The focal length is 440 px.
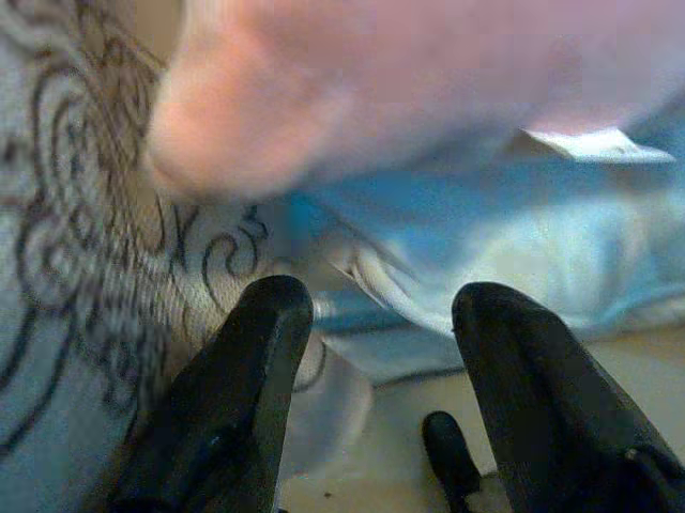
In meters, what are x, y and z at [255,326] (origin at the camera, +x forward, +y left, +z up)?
(0.077, 0.017, -0.012)

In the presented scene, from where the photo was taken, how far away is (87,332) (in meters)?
0.067

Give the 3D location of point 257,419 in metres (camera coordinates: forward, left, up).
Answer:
(0.064, 0.014, -0.024)

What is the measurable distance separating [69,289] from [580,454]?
77 millimetres

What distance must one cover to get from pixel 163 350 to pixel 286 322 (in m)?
0.025

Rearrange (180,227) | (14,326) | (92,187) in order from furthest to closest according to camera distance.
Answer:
1. (180,227)
2. (92,187)
3. (14,326)

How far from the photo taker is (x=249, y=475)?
6.4 centimetres

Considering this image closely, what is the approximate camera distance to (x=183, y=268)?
0.317 feet

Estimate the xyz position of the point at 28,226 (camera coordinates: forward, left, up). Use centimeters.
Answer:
(6.1, 4.6, 0.5)

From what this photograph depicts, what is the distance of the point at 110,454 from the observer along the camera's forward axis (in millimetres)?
67

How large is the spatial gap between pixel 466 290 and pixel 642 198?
0.163m

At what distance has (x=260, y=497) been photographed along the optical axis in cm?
6.9

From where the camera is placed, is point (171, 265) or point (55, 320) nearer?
point (55, 320)

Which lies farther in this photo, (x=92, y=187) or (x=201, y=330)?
(x=201, y=330)

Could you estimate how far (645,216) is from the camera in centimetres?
21.4

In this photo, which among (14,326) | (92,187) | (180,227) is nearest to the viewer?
(14,326)

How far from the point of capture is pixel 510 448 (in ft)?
0.244

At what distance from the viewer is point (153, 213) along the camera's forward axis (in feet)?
0.326

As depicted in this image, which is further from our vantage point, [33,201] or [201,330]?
[201,330]

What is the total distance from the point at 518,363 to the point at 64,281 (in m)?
0.072

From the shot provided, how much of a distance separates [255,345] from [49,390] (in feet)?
0.097

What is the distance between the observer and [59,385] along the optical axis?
0.062 m
